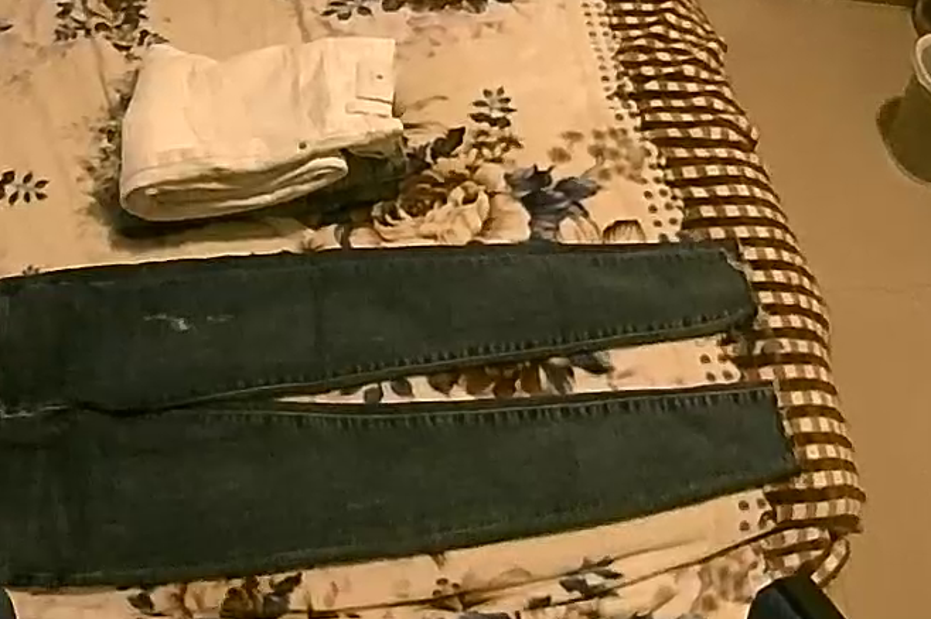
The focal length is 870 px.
1. Sweeping sideways from the photo's centre, which direction gets you to the jeans at (85, 428) before you hit the edge, left or right?
left
2. If the camera pans steadily, which direction, left or right, makes the jeans at (85, 428) drop out of view soonest?
right
